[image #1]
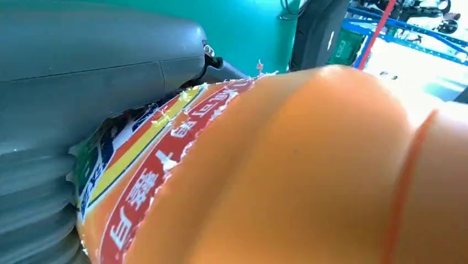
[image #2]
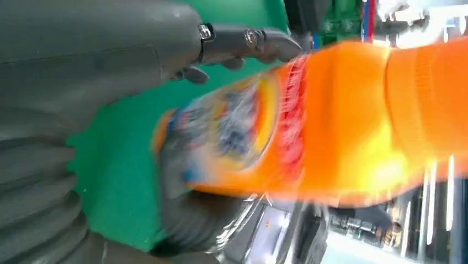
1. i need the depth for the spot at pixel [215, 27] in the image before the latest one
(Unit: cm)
I'd say 42.9 centimeters.
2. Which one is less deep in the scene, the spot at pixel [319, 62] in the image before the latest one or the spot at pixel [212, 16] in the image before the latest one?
The spot at pixel [212, 16] in the image before the latest one is nearer the lens.
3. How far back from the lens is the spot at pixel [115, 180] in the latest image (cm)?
About 31.2 centimeters from the camera.
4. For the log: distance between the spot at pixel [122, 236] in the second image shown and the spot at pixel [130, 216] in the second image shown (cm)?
The distance is about 2.8 centimeters.
